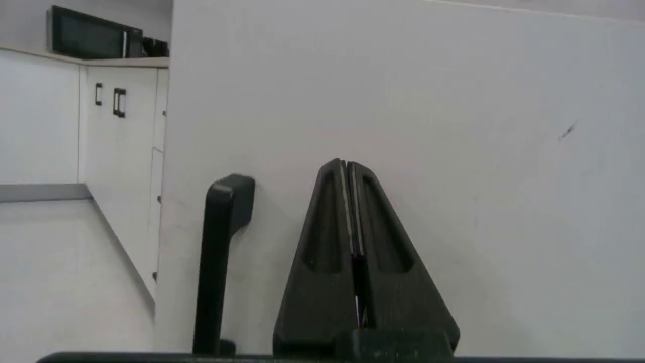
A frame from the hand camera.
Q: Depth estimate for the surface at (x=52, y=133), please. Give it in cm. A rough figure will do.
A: around 160 cm
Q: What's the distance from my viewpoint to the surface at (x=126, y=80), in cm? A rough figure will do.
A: around 112 cm
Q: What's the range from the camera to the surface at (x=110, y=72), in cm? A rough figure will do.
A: around 127 cm
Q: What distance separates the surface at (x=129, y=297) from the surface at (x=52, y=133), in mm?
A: around 976 mm
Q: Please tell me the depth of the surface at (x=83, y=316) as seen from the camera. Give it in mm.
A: around 1075 mm
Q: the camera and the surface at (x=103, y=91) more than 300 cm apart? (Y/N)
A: N
